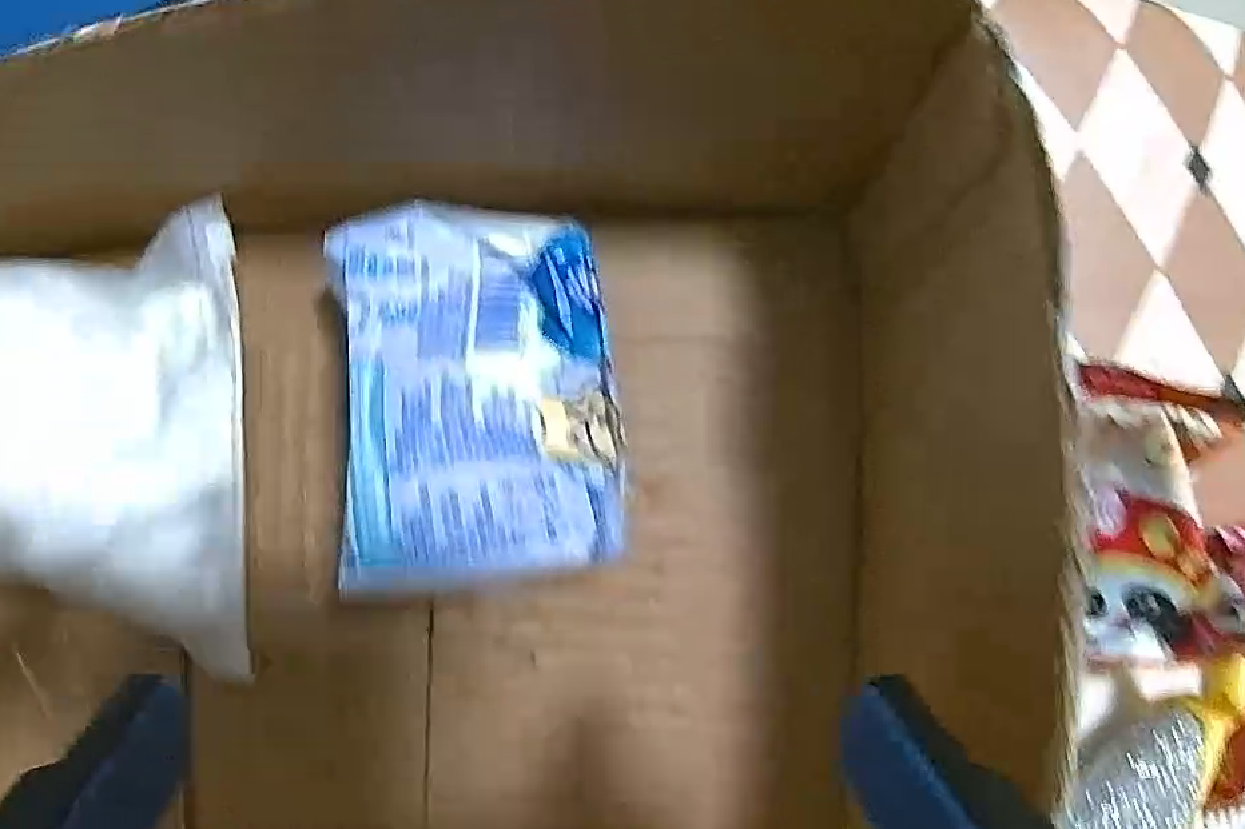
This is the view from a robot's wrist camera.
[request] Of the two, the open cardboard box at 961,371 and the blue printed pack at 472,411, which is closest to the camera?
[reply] The open cardboard box
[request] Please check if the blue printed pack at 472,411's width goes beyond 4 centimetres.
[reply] Yes
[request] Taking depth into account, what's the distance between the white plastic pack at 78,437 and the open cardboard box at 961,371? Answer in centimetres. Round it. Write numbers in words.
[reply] Twenty-one centimetres
